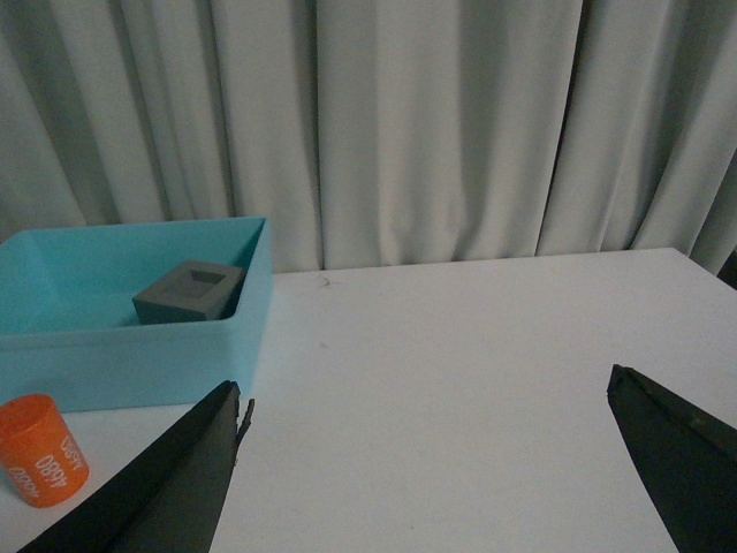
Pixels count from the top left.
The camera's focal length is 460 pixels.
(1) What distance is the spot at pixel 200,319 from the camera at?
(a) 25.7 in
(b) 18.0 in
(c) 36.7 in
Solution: b
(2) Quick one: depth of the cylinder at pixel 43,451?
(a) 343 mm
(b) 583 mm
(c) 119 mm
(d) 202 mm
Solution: a
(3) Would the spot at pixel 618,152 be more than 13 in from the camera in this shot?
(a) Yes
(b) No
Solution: a
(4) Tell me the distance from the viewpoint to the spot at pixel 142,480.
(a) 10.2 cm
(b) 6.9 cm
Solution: b
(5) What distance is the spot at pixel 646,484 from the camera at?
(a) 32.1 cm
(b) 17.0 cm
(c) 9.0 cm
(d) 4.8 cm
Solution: c
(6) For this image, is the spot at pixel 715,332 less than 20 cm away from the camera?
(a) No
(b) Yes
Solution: a
